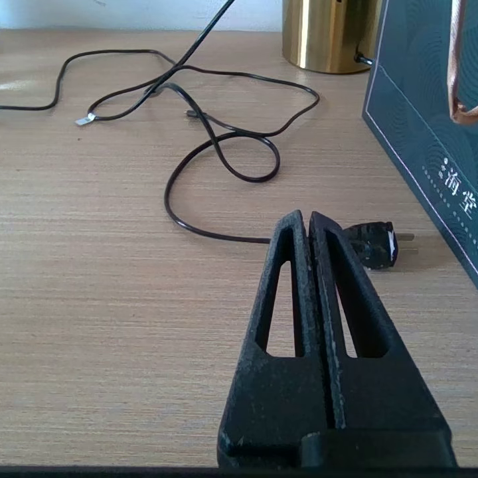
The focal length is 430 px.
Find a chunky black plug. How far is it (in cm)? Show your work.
Location: (376, 244)
Endpoints: (369, 222), (375, 269)
Size in the image = sqrt((375 - 369)^2 + (269 - 222)^2) = 47 px
Real size: about 3.2 cm
Depth = focal length * real size / size in the image = 430 * 3.2 / 47 = 29.3 cm
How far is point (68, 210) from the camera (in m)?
0.326
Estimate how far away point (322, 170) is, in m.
0.357
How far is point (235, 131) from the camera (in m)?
0.384
